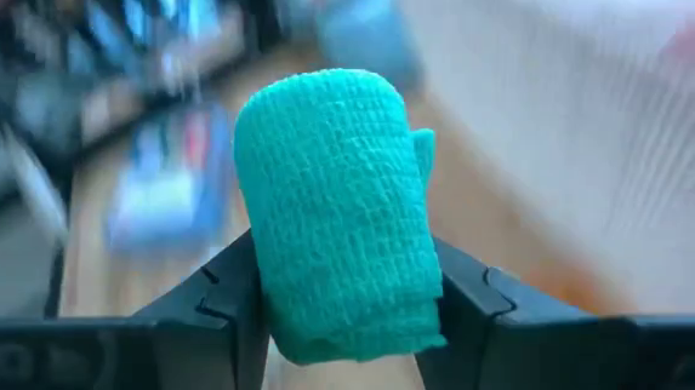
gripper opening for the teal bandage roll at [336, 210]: 0.033 m
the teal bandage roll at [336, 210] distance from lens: 0.071 m
